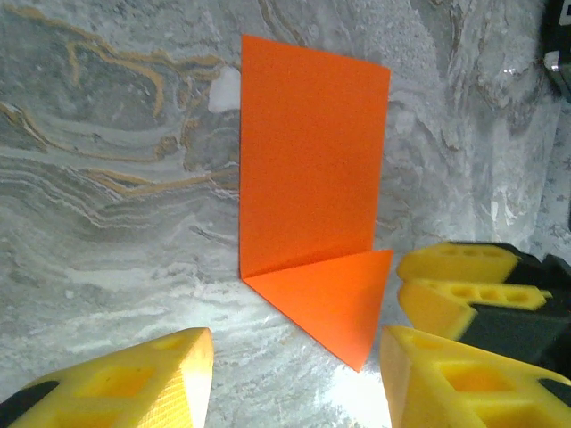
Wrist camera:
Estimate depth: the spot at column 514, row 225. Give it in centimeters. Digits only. 46.8
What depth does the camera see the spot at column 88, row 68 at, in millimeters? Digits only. 101
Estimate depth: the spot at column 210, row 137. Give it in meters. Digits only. 0.133
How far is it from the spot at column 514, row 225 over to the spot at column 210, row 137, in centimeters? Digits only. 47.4
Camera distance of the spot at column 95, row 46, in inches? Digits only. 4.0
